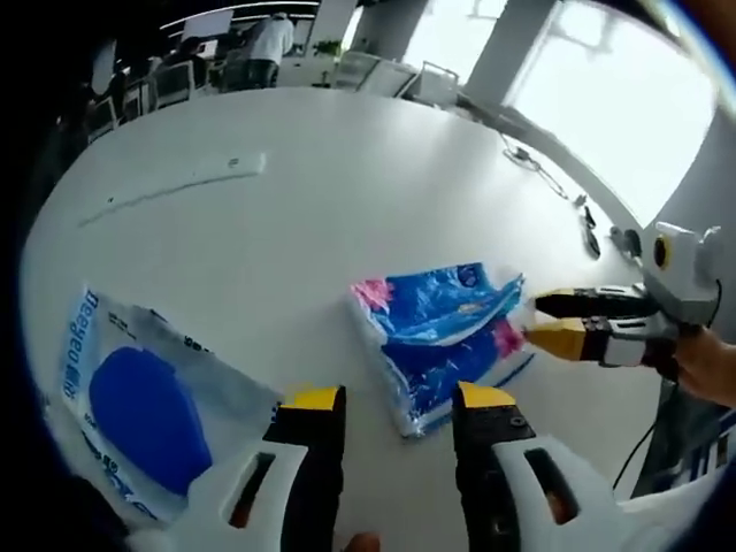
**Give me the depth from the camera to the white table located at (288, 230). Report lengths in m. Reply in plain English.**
Seen from the camera, the white table located at (288, 230) lies at a depth of 0.192 m.

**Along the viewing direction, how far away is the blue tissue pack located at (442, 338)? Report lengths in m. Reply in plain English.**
Measured from the camera, the blue tissue pack located at (442, 338) is 0.135 m away.

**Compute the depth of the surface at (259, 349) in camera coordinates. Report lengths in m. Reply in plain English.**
Relative to the camera, the surface at (259, 349) sits at a depth of 0.130 m.

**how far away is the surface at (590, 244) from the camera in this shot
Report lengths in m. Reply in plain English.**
The distance between the lens and the surface at (590, 244) is 0.427 m.

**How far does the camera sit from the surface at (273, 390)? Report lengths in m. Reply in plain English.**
From where the picture was taken, the surface at (273, 390) is about 0.110 m away.

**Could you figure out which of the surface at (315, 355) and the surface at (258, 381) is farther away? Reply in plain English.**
Of the pair the surface at (315, 355) and the surface at (258, 381), the one farther out is the surface at (315, 355).

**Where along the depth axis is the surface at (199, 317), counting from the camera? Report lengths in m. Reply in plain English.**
The surface at (199, 317) sits 0.125 m from the camera.

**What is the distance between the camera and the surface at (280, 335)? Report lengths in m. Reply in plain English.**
The distance between the lens and the surface at (280, 335) is 0.140 m.

